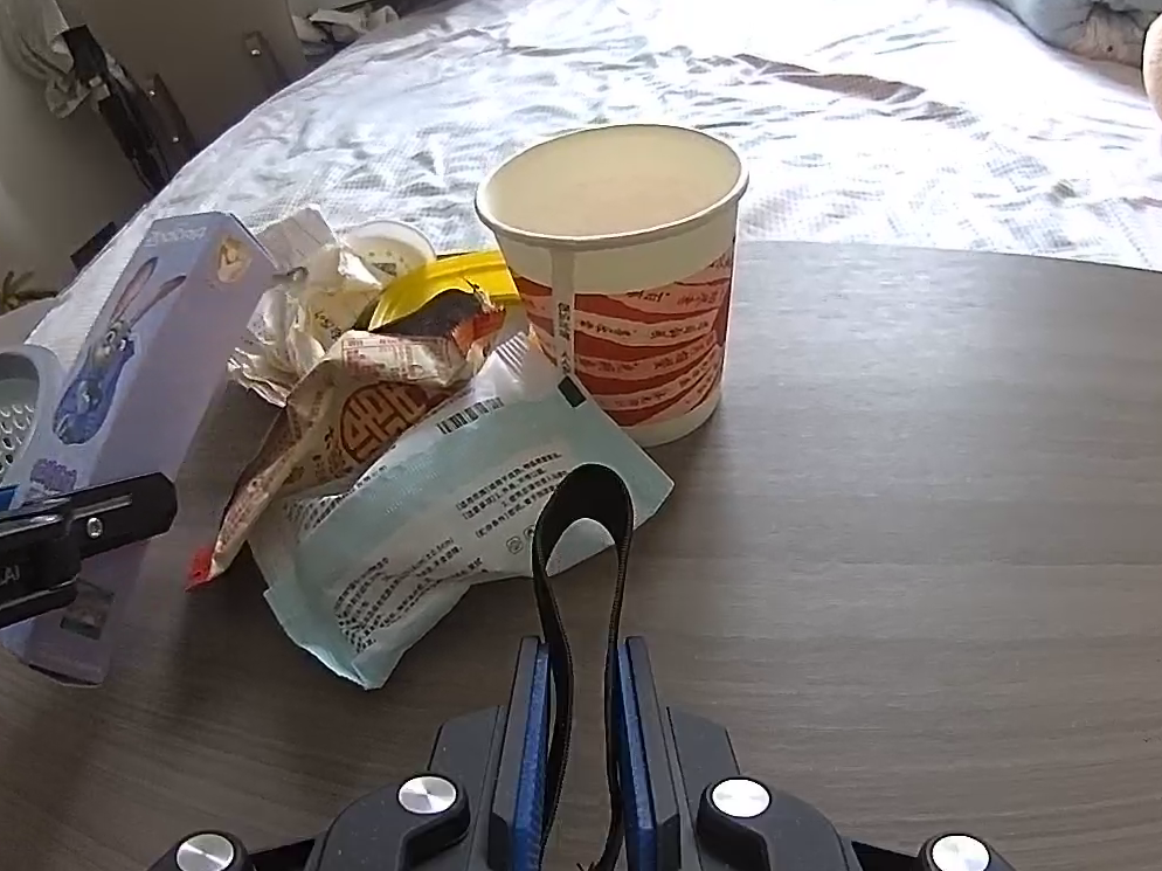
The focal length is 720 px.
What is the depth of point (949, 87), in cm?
64.4
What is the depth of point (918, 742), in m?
0.146
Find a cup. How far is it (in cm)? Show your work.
Pixel: (623, 330)
Opposite edges: (534, 326), (735, 229)
Apparent size = sqrt((735 - 534)^2 + (326 - 229)^2) = 223 px
Physical size ≈ 5.9 cm
Depth = focal length * physical size / apparent size = 720 * 5.9 / 223 = 19.0 cm
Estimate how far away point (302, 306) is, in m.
0.252
